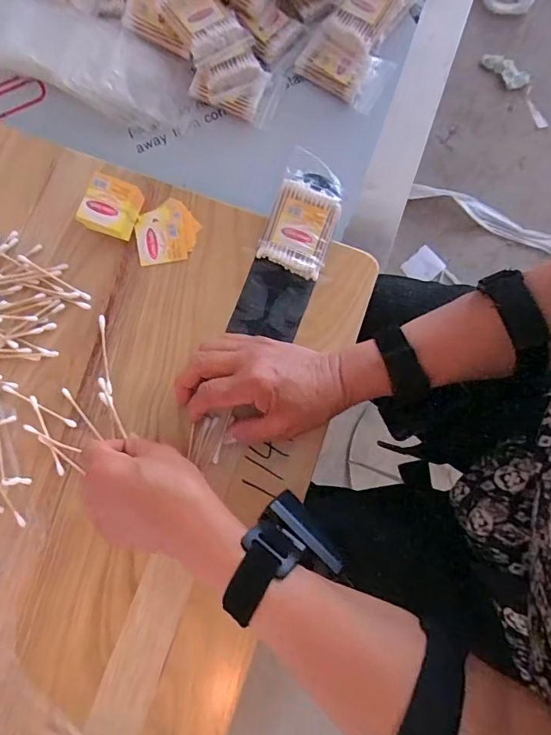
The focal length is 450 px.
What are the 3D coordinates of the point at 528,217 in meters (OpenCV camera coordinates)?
(0.549, -0.335, 1.020)

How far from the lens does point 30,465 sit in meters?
0.36

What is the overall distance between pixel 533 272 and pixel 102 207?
33.8 centimetres

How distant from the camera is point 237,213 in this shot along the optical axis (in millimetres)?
410

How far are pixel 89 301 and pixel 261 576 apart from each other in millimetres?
267

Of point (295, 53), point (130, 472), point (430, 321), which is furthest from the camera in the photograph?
point (295, 53)

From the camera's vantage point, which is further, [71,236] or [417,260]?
[417,260]

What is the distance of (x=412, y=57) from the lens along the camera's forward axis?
19.36 inches

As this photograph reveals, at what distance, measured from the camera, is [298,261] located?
0.40 m

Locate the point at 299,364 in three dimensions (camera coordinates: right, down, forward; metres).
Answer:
(0.016, -0.004, 0.358)

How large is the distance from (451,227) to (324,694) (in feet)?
3.06

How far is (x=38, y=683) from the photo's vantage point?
1.156ft

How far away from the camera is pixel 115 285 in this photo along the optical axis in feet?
1.30

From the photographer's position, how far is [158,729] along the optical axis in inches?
14.26

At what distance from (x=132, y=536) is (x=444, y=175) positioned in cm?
95.2

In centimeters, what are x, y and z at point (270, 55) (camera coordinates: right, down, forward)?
(-0.9, -34.0, 47.2)

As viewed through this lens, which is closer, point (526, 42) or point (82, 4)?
point (82, 4)

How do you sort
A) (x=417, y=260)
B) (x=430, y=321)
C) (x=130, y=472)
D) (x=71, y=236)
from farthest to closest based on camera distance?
(x=417, y=260) → (x=71, y=236) → (x=430, y=321) → (x=130, y=472)

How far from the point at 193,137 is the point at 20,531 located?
1.376 ft

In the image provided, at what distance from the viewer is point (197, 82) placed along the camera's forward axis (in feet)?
1.47

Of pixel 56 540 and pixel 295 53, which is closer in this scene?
pixel 56 540

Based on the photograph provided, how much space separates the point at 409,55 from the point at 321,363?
377mm

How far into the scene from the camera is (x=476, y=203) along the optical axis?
38.67 inches
